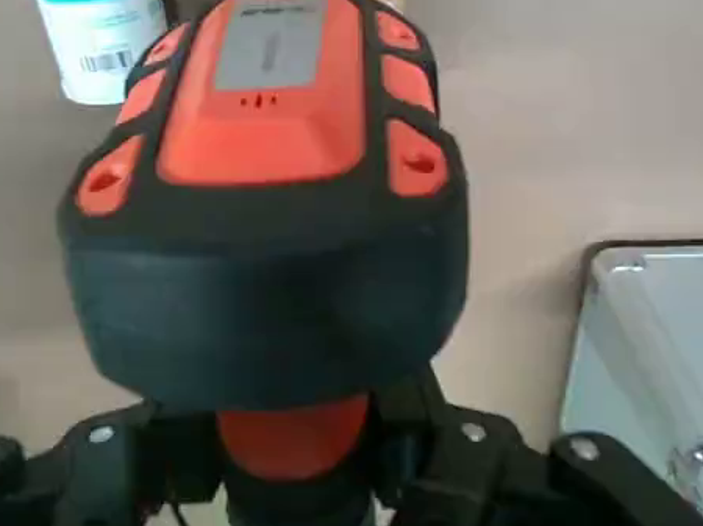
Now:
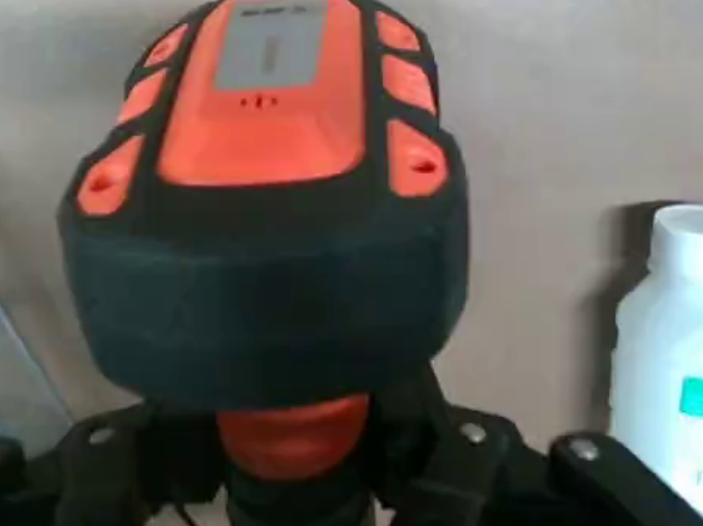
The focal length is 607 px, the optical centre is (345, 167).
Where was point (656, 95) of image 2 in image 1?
out of view
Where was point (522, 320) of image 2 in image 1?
out of view
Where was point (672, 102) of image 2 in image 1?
out of view
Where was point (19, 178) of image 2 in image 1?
out of view
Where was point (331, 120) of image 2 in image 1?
moved
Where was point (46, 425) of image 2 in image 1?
out of view
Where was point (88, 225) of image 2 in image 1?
on the gripper
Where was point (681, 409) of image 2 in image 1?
out of view
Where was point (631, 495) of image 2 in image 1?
on the gripper
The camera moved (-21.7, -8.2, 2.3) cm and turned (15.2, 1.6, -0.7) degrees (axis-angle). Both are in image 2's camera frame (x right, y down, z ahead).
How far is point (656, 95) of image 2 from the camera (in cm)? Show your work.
Same point in image 1: out of view, so can't triangulate
Depth by eye ≈ 20.4 cm
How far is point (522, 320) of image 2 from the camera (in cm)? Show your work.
Same point in image 1: out of view, so can't triangulate
Depth by eye ≈ 22.8 cm
